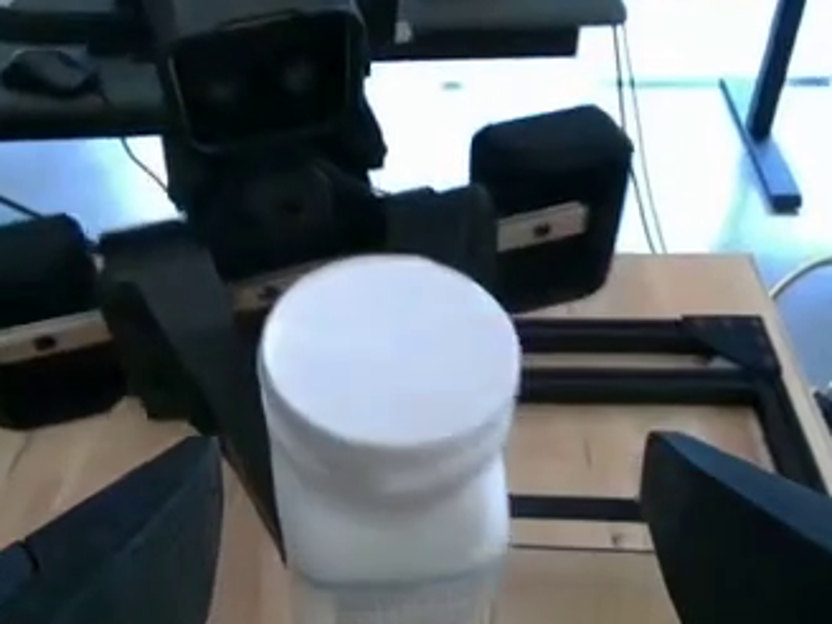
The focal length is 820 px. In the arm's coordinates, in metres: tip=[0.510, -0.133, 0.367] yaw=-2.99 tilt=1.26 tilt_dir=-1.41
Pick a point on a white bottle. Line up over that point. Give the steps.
White bottle: at (369, 577)
Spot straight below the gripper: (447, 466)
Offset right in the picture ≈ -0.012 m
Offset up in the picture ≈ 0.002 m
Picture right, in the arm's axes = (cos(yaw), sin(yaw)) = (cos(-2.99), sin(-2.99)) = (-0.989, -0.151)
Picture up, in the arm's axes = (-sin(yaw), cos(yaw)) = (0.151, -0.989)
Move = offset right × picture right + offset up × picture up = -0.012 × (-0.989, -0.151) + 0.002 × (0.151, -0.989) = (0.012, 0.000) m
Goal = tip + move = (0.510, -0.133) + (0.012, 0.000) = (0.522, -0.133) m
Length of the move = √(0.012² + 0.000²) = 0.012 m
Lined up before the move (within 0.02 m)? 0.012 < 0.02, so yes
